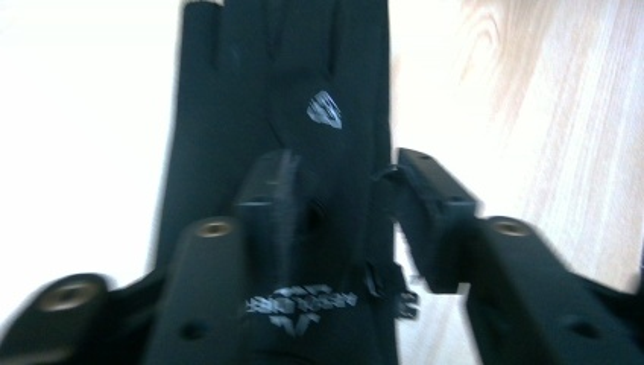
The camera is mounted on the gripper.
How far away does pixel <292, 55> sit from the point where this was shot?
Approx. 6.8 inches
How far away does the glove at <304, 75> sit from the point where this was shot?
Approx. 6.7 inches
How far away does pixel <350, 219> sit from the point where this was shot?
Approx. 5.8 inches
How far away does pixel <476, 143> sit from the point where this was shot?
Approx. 6.9 inches
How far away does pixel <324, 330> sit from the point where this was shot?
Approx. 5.1 inches
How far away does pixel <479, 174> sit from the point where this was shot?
Approx. 6.7 inches
